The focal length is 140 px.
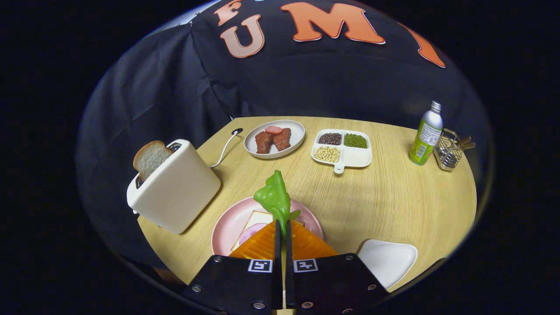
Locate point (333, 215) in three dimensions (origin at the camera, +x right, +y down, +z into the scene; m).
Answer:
(0.092, 0.114, 0.242)

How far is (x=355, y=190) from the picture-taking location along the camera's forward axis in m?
0.27

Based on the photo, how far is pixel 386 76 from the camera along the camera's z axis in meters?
0.33

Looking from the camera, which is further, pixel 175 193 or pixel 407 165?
pixel 407 165

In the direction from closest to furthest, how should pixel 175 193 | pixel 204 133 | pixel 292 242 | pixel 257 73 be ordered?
pixel 292 242 < pixel 175 193 < pixel 257 73 < pixel 204 133

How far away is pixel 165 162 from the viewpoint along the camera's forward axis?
8.14 inches

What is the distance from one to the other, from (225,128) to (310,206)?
0.64 meters

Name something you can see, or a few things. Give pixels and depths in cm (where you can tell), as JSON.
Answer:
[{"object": "bread", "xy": [258, 217], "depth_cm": 24.5}, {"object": "pink plate", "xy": [228, 229], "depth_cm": 24.1}, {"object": "toaster", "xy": [174, 190], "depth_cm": 22.7}, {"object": "leafy greens", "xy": [275, 199]}]

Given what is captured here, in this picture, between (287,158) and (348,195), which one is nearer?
(348,195)

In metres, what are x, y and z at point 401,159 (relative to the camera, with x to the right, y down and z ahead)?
(0.313, -0.010, 0.290)

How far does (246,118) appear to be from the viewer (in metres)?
0.72

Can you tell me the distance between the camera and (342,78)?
0.45m

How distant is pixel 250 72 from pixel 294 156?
0.67m

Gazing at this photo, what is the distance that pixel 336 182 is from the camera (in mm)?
301

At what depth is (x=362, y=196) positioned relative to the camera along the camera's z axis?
10.07 inches

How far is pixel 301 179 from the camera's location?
331mm

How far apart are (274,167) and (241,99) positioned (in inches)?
31.81

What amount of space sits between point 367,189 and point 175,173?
39.6 centimetres
